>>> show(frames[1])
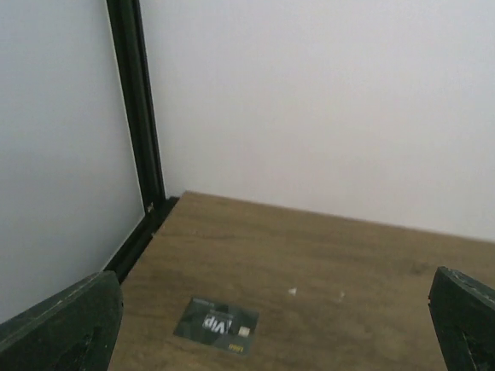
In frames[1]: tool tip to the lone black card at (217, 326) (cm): 32.3
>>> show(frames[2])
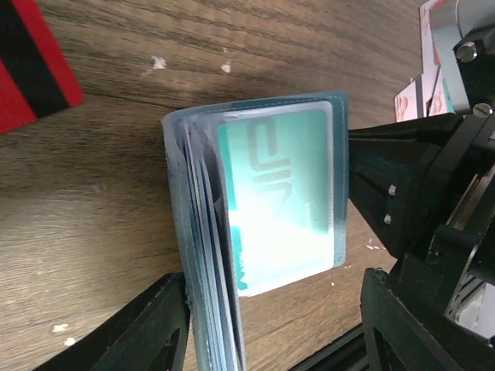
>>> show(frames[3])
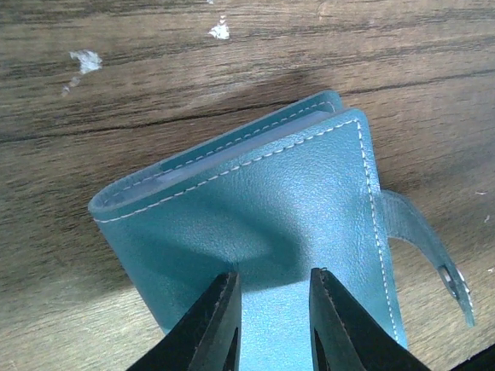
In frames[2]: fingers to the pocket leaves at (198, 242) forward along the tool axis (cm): 0.6
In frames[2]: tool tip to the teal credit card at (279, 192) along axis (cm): 5.8
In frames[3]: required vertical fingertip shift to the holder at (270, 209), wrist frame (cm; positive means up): 2.4
